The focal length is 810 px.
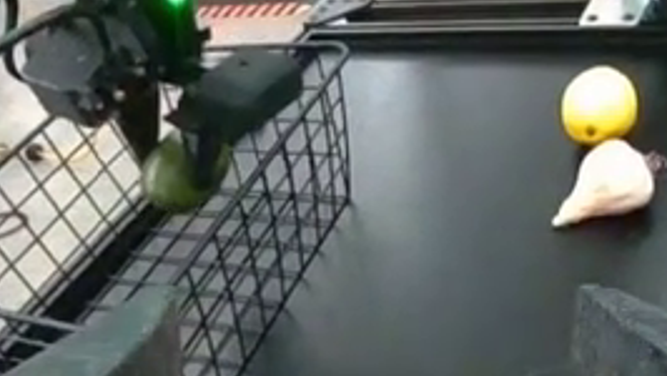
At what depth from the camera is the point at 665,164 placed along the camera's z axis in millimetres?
557

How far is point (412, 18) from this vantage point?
844 millimetres

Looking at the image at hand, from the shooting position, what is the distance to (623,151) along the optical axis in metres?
0.53

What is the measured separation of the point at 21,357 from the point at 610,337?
1.803 ft

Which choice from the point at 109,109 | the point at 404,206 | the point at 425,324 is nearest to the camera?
the point at 109,109

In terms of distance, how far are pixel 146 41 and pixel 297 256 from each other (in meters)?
0.20

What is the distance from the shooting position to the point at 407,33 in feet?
2.63

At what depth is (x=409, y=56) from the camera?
2.566 ft

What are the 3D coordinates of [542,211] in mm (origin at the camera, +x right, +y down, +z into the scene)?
(141, 16, 556)

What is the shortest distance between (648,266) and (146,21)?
32.8cm

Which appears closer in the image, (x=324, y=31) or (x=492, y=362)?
(x=492, y=362)

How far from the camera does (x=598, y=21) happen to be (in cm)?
71.0

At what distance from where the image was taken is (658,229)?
51.4 centimetres

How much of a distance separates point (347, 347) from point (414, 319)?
45 mm

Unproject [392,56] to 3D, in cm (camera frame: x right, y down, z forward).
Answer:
(5.6, -12.8, 79.2)

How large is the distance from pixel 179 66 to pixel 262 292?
0.582 ft

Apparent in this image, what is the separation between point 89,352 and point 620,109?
0.54 meters

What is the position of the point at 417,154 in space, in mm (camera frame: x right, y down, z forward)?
(66, -27, 650)

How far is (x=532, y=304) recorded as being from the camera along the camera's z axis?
492mm

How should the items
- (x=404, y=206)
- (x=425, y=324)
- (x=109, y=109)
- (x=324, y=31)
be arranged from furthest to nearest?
(x=324, y=31) → (x=404, y=206) → (x=425, y=324) → (x=109, y=109)

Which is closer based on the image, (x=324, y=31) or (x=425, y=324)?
(x=425, y=324)

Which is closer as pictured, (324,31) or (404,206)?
(404,206)

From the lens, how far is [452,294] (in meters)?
0.52
